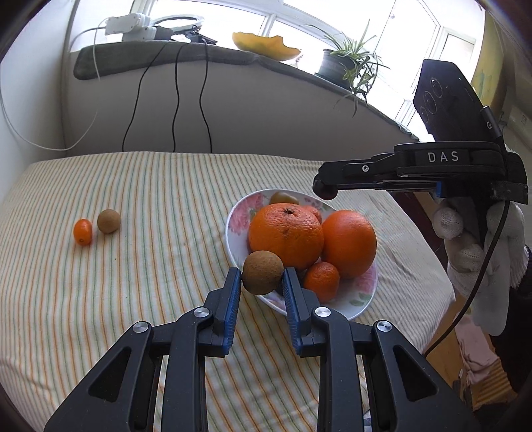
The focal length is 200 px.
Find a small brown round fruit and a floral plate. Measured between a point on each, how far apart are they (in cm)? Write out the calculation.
Small brown round fruit: at (263, 269), depth ~ 11.4 cm
Floral plate: at (355, 294), depth ~ 18.4 cm
Difference across the image ~ 10.7 cm
Depth difference = 18.4 - 11.4 = 7.0 cm
Straight-line distance = sqrt(difference across the image**2 + depth difference**2) = sqrt(10.7**2 + 7.0**2) = 12.8 cm
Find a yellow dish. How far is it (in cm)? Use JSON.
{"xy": [270, 47], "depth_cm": 34.5}
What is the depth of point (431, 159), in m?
0.073
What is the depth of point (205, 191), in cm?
26.4
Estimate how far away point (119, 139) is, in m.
0.362
